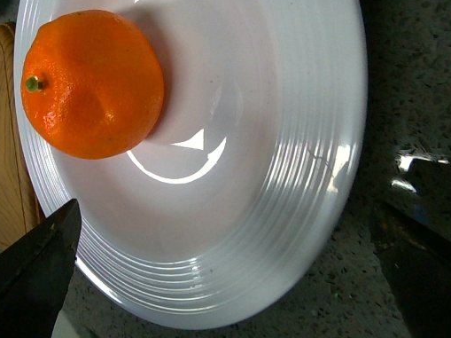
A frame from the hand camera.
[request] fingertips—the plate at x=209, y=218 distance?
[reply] ~2.5 in
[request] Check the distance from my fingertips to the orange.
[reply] ~3.3 in
